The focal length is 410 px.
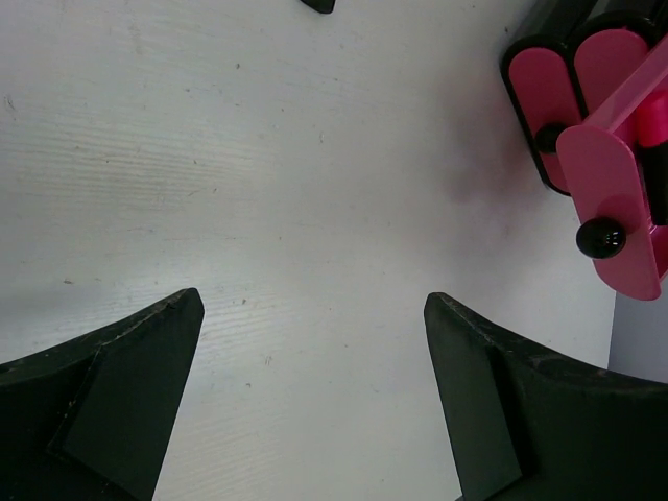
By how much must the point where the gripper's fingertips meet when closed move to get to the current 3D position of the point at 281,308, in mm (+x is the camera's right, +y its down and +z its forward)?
(-24, 19, 121)

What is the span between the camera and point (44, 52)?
0.586 ft

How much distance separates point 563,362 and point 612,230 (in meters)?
0.256

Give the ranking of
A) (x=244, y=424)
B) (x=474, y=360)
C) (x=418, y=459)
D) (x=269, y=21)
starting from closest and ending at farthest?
(x=474, y=360)
(x=269, y=21)
(x=244, y=424)
(x=418, y=459)

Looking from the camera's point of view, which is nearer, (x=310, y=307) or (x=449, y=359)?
(x=449, y=359)

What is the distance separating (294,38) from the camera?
0.253 m

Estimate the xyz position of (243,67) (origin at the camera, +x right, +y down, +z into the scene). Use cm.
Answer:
(-4.8, -10.8, 23.5)

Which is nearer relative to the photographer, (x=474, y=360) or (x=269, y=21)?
(x=474, y=360)

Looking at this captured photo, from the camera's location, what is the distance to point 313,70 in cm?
26.4

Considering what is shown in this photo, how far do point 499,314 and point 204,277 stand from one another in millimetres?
336

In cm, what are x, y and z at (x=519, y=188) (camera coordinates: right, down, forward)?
(20.8, -7.1, 43.9)

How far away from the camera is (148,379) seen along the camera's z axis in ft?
0.357

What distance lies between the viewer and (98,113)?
194 millimetres

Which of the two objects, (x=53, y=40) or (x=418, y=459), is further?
(x=418, y=459)

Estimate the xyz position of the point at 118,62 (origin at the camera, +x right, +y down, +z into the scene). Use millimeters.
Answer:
(-101, -93, 197)

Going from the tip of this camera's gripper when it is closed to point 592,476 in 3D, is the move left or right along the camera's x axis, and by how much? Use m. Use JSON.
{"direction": "right", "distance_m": 0.045}

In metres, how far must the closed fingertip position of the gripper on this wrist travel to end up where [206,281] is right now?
0.108

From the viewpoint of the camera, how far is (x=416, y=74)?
0.323m

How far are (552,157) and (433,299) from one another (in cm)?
37.5

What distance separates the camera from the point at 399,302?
1.119 ft

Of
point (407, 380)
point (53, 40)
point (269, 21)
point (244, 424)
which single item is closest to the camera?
point (53, 40)

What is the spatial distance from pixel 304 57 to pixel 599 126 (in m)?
0.187

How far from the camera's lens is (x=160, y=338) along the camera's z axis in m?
0.116

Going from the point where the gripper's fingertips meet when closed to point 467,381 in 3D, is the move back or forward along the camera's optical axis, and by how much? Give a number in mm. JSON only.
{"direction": "back", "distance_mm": 43}

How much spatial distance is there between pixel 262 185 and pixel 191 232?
0.172 ft

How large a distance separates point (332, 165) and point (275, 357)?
0.445 feet

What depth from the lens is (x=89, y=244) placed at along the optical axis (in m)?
0.198
